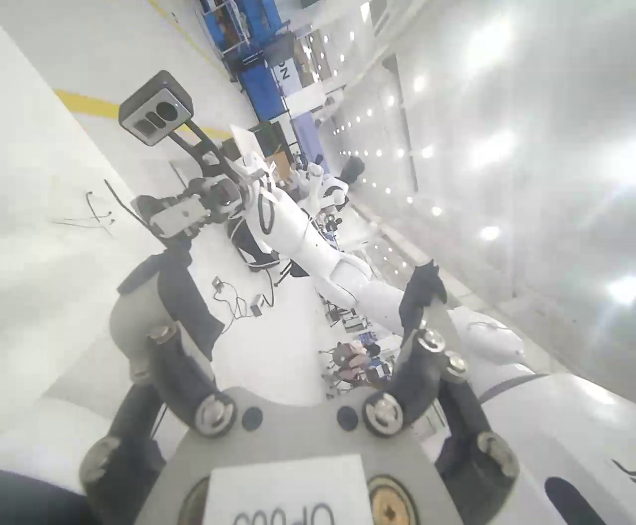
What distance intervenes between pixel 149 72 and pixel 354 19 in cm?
591.2

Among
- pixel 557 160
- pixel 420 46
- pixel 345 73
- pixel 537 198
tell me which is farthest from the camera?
pixel 345 73

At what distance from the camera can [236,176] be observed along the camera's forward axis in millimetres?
305

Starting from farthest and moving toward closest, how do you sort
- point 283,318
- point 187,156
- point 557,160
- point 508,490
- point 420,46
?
point 420,46 > point 557,160 > point 283,318 > point 187,156 > point 508,490

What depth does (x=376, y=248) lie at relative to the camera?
264.24 inches

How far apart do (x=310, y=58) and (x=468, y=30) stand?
3.572 metres

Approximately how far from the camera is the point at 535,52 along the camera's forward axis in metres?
3.159

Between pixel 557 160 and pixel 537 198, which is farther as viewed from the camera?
pixel 537 198

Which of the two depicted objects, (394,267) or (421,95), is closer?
(421,95)

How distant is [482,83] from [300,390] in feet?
18.779

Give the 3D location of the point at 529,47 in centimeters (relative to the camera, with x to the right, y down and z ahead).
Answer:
(322.5, -306.9, 319.0)

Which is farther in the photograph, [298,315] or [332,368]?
[332,368]

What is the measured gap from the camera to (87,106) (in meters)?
1.240

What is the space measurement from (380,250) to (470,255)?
85.35 inches

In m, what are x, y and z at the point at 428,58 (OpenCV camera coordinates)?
(2.473, -4.086, 4.483)

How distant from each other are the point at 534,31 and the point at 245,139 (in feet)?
14.634

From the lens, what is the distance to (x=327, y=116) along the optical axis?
22.107ft

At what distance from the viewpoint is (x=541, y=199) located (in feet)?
12.231

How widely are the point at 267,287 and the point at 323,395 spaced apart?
2049 mm

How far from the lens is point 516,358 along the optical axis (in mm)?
362

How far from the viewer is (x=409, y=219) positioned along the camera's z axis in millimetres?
6579

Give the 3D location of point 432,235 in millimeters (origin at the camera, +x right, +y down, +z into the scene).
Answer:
(3469, -686, 6065)

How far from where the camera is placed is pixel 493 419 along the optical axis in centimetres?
26.8
